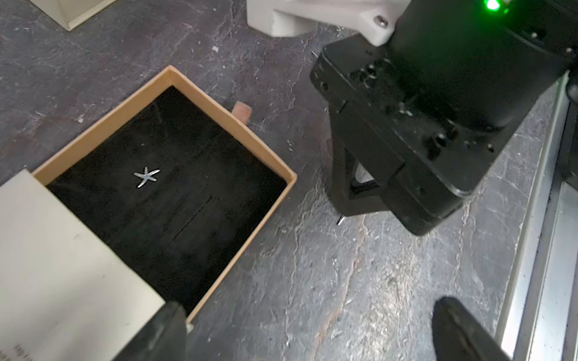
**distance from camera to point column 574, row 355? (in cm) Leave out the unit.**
22.7

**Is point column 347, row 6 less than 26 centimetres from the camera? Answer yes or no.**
yes

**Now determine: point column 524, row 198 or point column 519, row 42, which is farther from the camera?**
point column 524, row 198

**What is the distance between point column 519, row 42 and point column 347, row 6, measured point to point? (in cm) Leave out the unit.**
6.6

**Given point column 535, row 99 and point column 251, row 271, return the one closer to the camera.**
point column 535, row 99

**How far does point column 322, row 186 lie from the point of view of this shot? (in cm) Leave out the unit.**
22.1

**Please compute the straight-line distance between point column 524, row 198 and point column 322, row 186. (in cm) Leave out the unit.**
15.5

